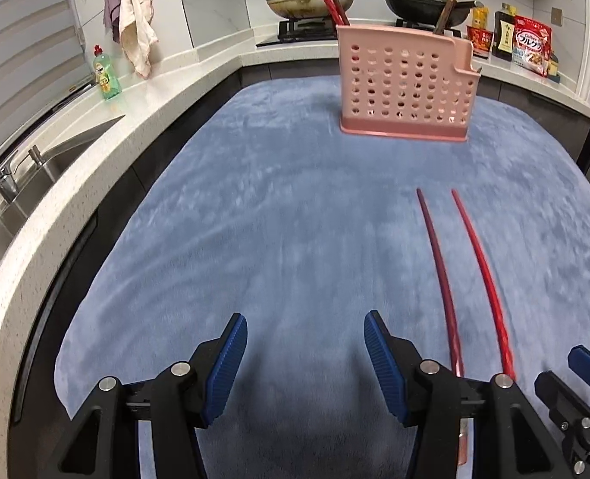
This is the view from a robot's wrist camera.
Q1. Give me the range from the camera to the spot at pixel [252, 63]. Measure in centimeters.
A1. 63.7 cm

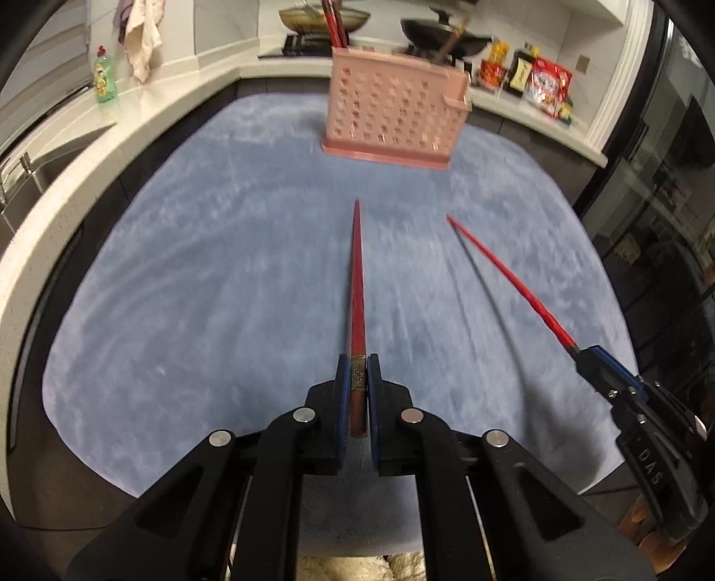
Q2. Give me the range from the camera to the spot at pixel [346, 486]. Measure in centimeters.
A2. 14.0 cm

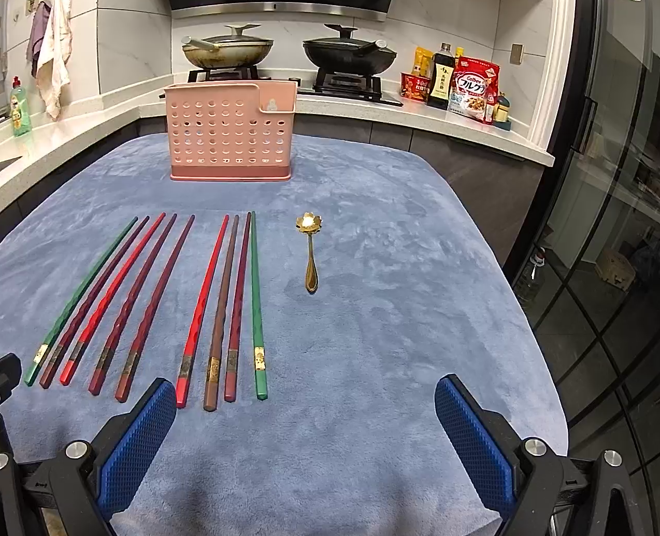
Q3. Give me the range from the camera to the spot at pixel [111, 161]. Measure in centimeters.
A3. 49.8 cm

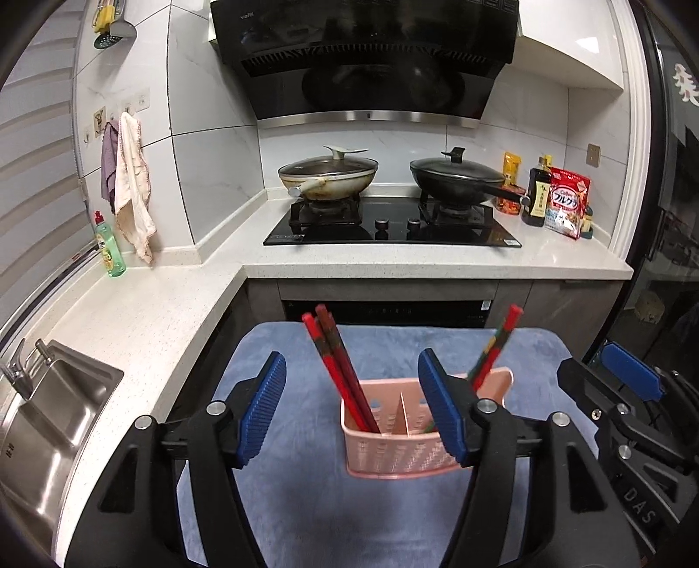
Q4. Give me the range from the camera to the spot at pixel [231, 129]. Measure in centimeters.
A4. 75.5 cm

